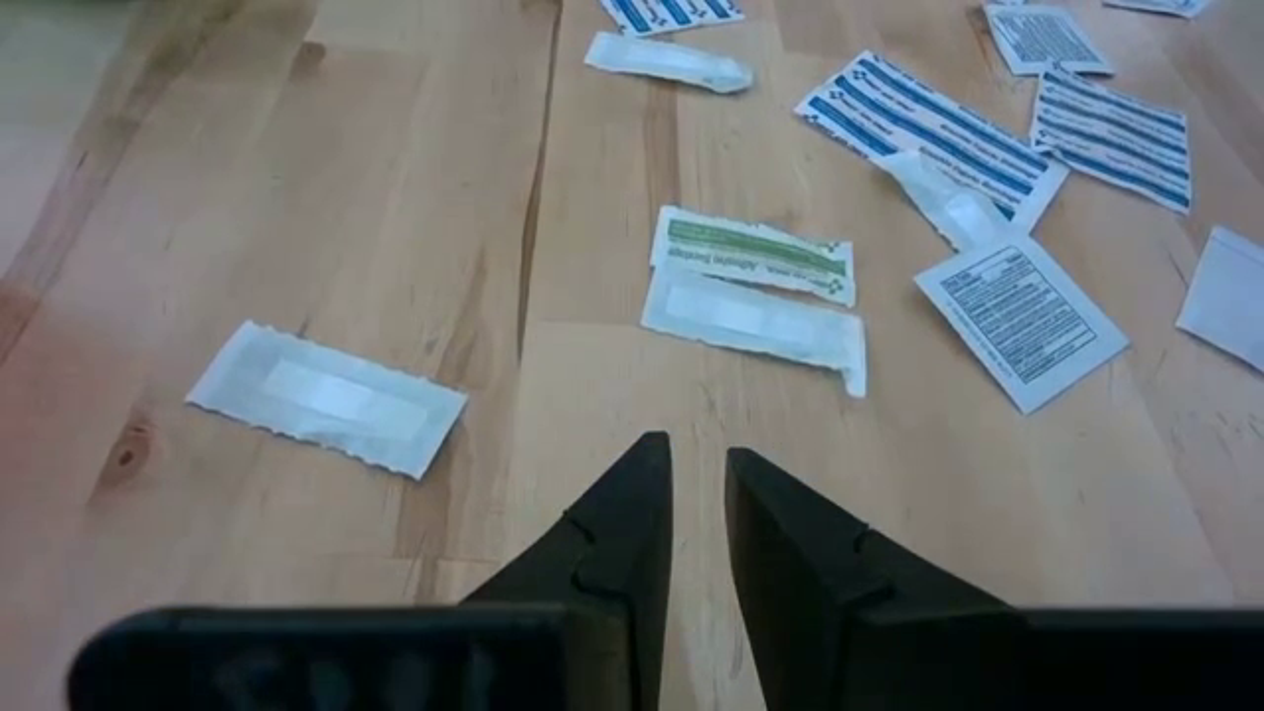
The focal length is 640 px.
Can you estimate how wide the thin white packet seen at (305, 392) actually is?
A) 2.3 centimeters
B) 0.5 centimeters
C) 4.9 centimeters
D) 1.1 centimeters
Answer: A) 2.3 centimeters
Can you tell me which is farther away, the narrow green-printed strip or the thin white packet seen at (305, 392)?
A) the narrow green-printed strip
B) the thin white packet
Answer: A) the narrow green-printed strip
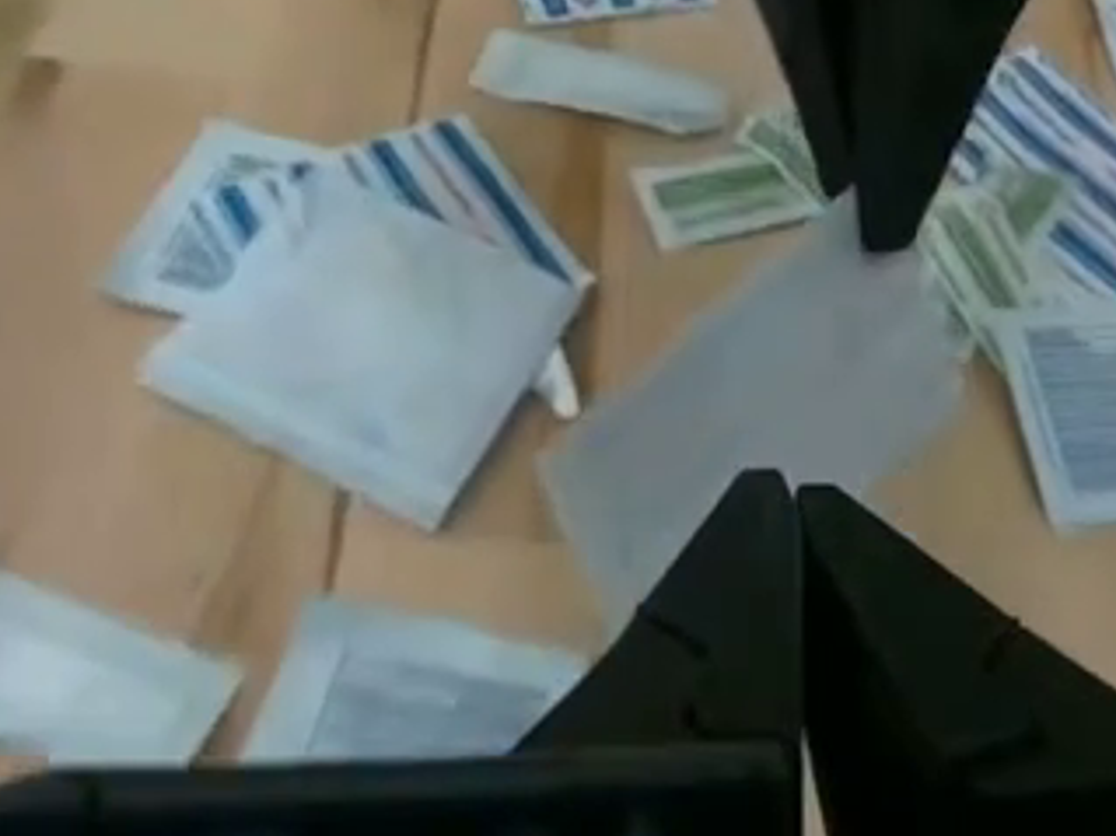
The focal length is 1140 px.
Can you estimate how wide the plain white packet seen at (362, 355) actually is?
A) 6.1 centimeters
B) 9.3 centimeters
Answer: A) 6.1 centimeters
